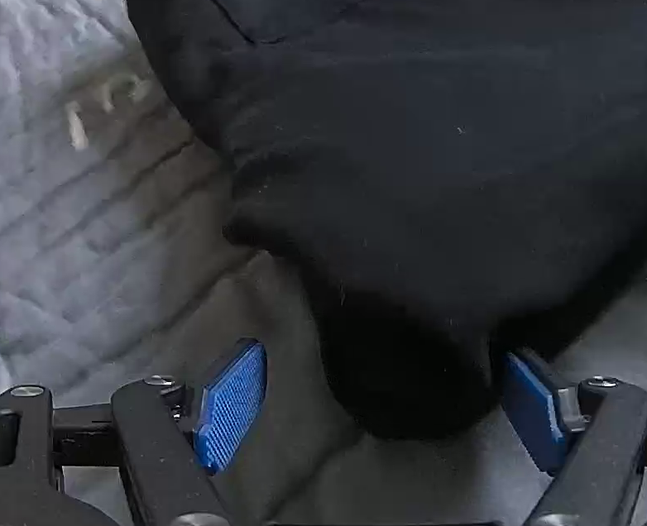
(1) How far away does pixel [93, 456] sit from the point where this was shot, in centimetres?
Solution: Approximately 9.5cm
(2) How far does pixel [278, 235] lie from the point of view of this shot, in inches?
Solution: Approximately 7.5in
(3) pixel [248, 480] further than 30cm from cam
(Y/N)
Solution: N
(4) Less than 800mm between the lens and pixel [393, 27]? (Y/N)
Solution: Y
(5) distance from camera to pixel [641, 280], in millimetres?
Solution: Approximately 190mm
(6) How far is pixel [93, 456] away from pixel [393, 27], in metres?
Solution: Approximately 0.284m
